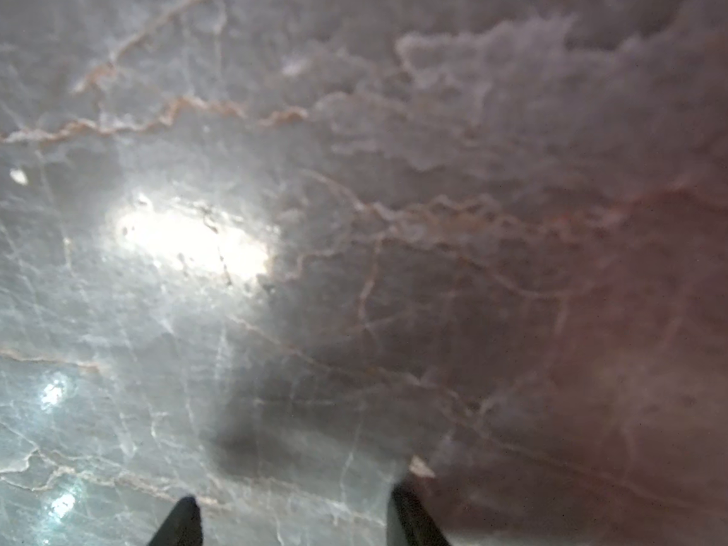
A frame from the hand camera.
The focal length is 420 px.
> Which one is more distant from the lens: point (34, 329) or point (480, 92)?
point (34, 329)
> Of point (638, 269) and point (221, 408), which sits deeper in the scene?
point (221, 408)
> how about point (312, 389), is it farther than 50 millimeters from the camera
yes
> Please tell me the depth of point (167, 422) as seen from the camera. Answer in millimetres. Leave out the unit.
94
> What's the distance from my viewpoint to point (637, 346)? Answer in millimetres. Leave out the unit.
74
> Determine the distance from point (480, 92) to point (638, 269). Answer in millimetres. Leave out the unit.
34
